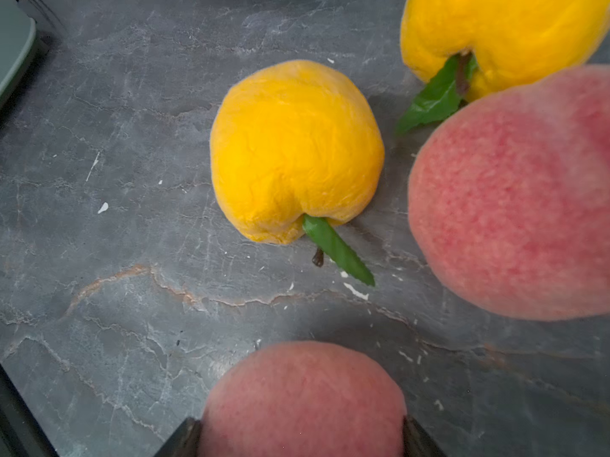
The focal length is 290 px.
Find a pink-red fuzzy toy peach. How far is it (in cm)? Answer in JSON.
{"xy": [304, 412], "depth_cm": 7.5}
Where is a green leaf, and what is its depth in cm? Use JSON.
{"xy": [338, 252], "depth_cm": 12.4}
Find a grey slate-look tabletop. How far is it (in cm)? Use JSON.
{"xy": [85, 291], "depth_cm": 20.9}
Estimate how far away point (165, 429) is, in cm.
16.1
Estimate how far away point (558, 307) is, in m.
0.079
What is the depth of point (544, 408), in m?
0.110
